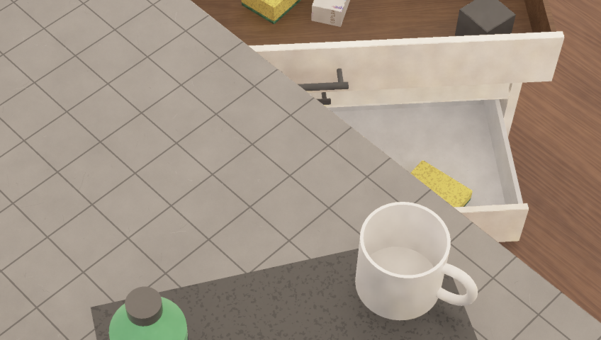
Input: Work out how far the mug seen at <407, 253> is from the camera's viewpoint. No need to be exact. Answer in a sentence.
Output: The depth at the mug seen at <407, 253> is 46 inches.
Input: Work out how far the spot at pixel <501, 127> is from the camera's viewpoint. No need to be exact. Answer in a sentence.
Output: The depth at the spot at pixel <501, 127> is 83 inches.
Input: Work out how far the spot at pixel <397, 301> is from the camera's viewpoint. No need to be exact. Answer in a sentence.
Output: The depth at the spot at pixel <397, 301> is 44 inches.
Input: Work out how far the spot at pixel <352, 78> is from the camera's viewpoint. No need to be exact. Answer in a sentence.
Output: The depth at the spot at pixel <352, 78> is 69 inches.
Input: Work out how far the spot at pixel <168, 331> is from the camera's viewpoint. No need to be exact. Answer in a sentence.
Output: The depth at the spot at pixel <168, 331> is 39 inches.
